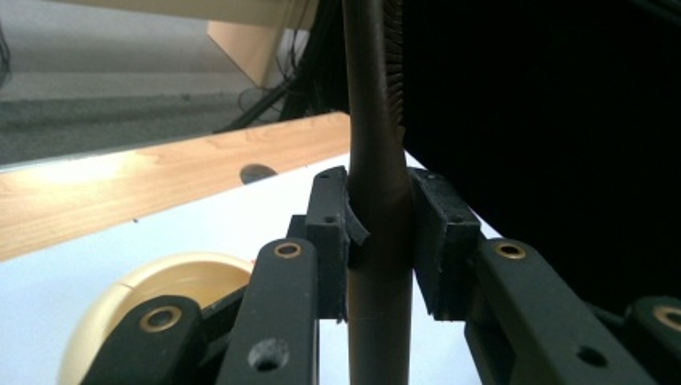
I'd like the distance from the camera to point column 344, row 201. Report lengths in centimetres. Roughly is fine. 9cm
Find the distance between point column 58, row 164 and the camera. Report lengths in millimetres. 319mm
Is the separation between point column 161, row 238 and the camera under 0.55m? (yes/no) yes
